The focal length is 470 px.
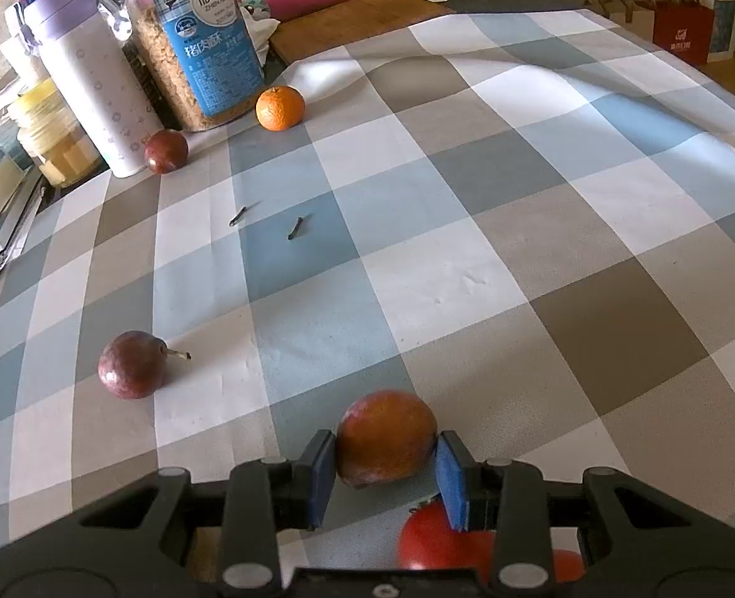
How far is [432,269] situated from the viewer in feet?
0.75

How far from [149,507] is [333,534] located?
104mm

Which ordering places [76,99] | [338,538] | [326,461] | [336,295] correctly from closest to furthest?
[326,461] → [338,538] → [336,295] → [76,99]

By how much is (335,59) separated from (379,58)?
0.132 ft

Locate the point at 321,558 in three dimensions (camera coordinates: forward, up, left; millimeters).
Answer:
(157, -97, 18)

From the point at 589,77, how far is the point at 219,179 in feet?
0.95

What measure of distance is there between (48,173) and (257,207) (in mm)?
284

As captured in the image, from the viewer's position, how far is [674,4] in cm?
133.2

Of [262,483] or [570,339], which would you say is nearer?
[262,483]

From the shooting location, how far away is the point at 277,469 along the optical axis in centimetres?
9.5

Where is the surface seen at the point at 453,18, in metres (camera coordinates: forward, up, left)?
(0.389, 0.271, -0.079)

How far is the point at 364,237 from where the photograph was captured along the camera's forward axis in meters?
0.25

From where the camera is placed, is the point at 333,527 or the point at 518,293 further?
the point at 518,293

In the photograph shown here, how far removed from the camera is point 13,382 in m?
0.26

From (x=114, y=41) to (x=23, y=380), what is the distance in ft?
0.89

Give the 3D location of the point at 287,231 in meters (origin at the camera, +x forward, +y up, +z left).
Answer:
(0.269, 0.039, 0.047)

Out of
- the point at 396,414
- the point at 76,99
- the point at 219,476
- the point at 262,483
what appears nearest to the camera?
the point at 262,483

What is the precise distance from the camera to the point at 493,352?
0.19 metres

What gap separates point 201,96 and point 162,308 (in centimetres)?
19.6

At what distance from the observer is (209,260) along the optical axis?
0.27 meters

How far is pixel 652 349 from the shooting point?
174mm

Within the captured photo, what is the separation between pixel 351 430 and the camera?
13.9 centimetres

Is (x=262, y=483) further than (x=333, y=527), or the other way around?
(x=333, y=527)
